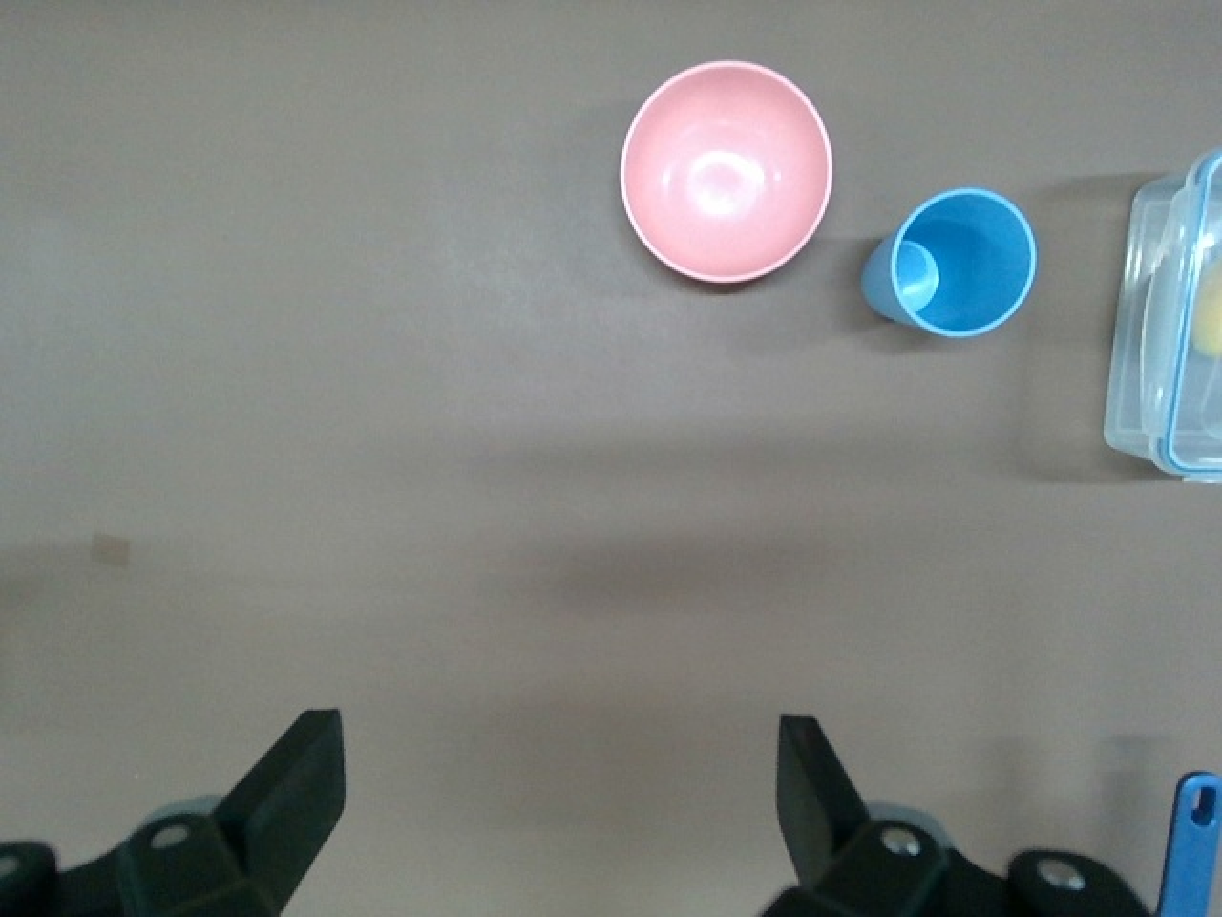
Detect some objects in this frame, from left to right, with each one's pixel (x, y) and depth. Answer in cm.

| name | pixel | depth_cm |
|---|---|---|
| pink bowl | [726, 169] | 50.3 |
| blue cup | [963, 262] | 48.6 |
| clear plastic container | [1165, 381] | 45.6 |

